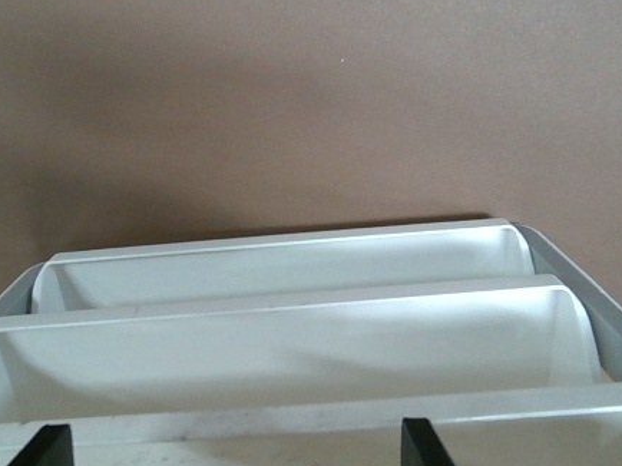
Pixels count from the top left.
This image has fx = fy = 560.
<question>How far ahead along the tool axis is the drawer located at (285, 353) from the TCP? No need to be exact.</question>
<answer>about 8 centimetres</answer>
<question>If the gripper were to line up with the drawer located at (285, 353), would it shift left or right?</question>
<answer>right</answer>
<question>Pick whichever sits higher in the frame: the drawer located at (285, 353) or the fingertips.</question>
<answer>the drawer located at (285, 353)</answer>
